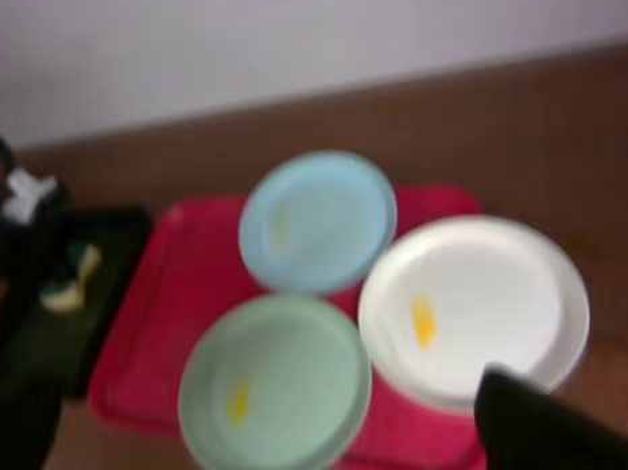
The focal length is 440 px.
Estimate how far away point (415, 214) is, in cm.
49.2
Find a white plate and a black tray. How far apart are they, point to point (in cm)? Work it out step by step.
White plate: at (483, 274), depth ≈ 40.7 cm
Black tray: at (34, 341), depth ≈ 57.0 cm
Gap in the image plane ≈ 51.7 cm
Depth gap = 57.0 - 40.7 = 16.3 cm
Total distance = sqrt(gap in the image plane^2 + depth gap^2) = sqrt(51.7^2 + 16.3^2) = 54.2 cm
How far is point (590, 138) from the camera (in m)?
0.480
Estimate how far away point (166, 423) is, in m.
0.443
